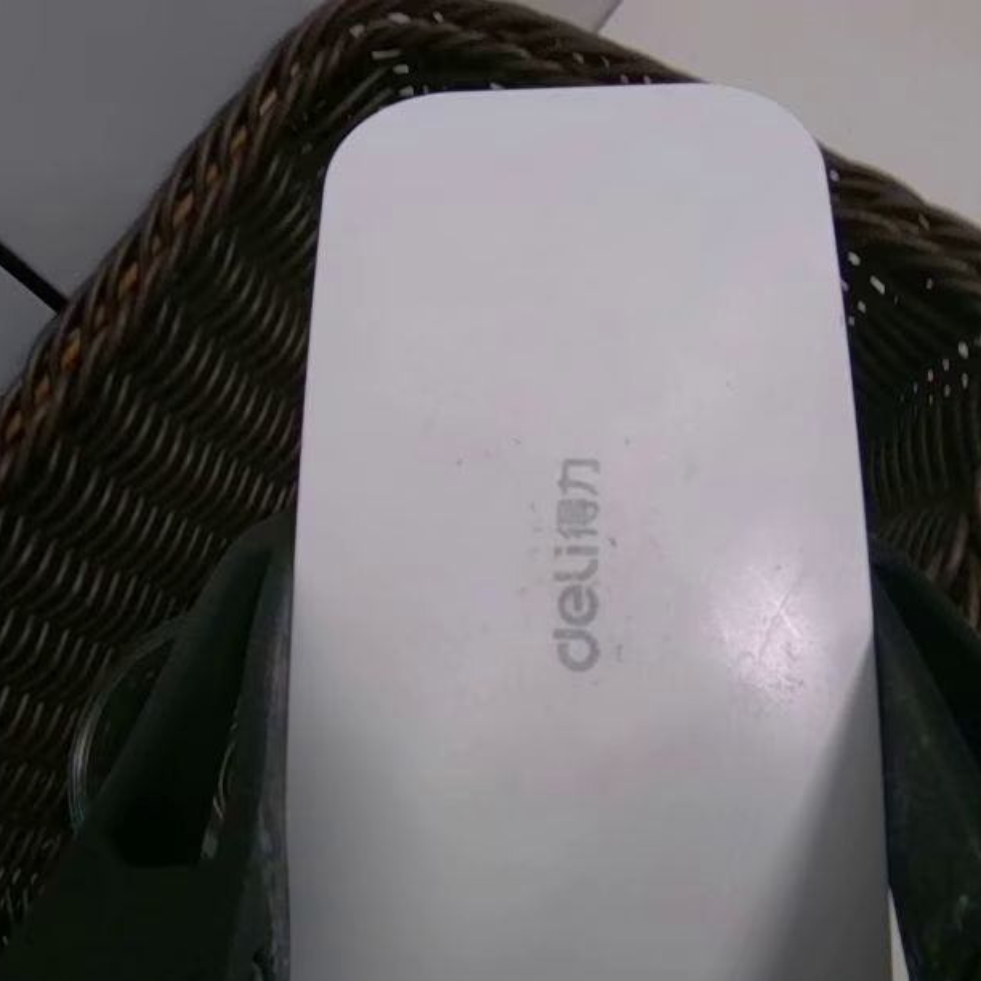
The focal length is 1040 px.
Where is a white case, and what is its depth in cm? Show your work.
Location: (592, 867)
Edge pixels: (294, 612), (869, 608)
Span in the image = sqrt((869 - 294)**2 + (612 - 608)**2) = 575 px
Physical span ~ 6.2 cm
Depth = focal length * physical span / span in the image = 1040 * 6.2 / 575 = 11.2 cm
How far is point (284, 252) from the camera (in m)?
0.26
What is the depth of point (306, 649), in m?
0.11
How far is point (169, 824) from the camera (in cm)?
9.1
